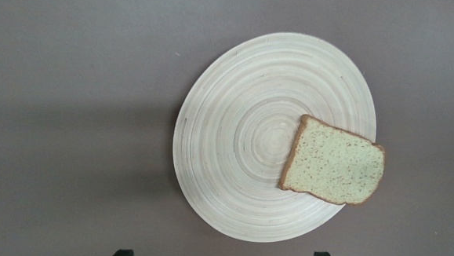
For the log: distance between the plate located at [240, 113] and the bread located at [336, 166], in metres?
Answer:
0.162 m
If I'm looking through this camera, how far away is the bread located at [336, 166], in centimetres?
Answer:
44.7 cm
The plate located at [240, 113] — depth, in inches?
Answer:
16.5 in
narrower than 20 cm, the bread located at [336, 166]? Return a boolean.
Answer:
True
